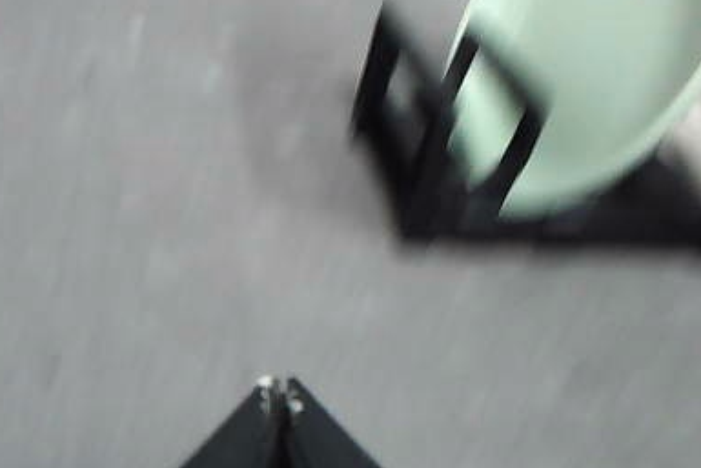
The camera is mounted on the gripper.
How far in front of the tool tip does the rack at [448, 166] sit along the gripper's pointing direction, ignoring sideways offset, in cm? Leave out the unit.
27.7
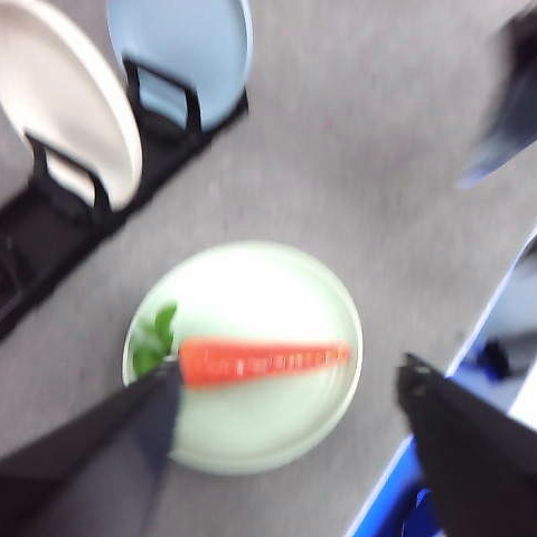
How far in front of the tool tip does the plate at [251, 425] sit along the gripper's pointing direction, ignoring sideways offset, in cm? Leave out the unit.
22.6
